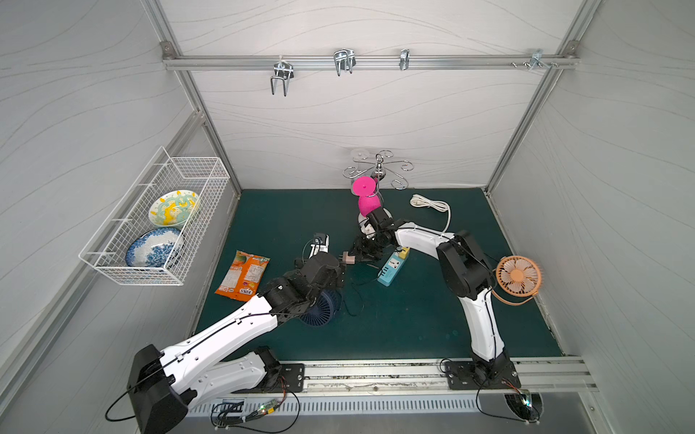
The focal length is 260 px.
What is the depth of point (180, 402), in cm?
41.1
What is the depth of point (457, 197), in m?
1.223
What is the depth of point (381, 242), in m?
0.864
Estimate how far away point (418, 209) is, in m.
1.155
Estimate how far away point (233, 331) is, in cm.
46.5
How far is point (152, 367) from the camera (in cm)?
43.7
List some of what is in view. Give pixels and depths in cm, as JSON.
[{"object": "orange snack packet", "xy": [245, 273], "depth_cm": 93.5}, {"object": "blue patterned bowl", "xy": [156, 247], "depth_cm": 64.2}, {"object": "yellow patterned bowl", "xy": [173, 208], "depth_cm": 71.6}, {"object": "aluminium base rail", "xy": [323, 377], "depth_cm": 76.4}]
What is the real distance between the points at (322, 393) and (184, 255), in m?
0.514
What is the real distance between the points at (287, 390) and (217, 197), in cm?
57.1
